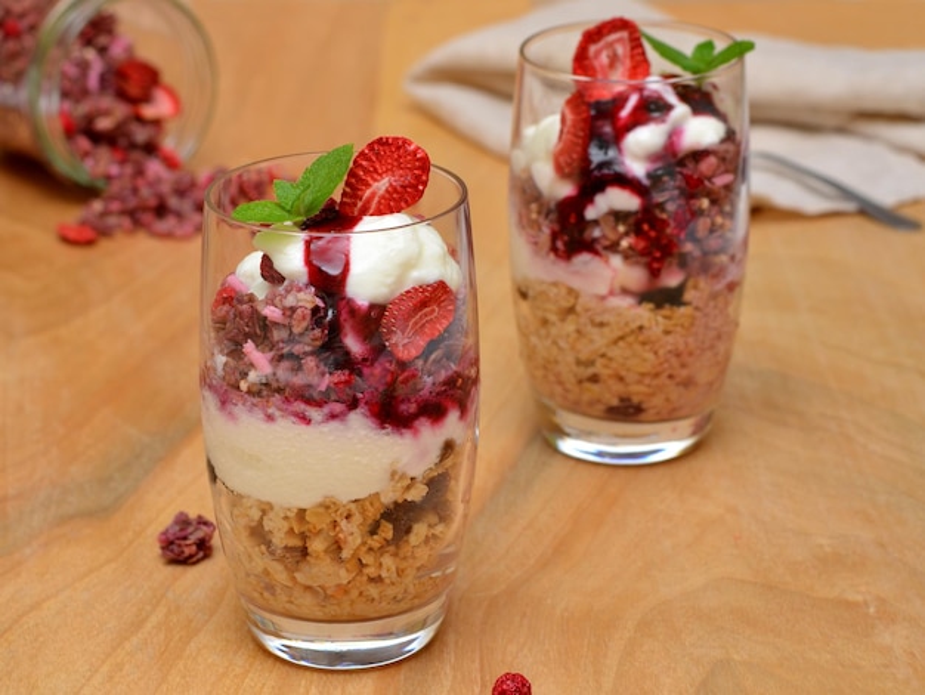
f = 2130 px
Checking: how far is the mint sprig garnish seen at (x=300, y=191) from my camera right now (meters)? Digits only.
0.540

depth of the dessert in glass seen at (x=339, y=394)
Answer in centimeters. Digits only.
53.0

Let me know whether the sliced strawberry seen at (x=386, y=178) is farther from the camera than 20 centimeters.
yep

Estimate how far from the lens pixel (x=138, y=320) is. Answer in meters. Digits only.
0.785

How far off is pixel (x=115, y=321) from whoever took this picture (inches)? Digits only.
30.9

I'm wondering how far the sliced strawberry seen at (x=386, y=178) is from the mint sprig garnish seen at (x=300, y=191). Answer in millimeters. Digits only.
23

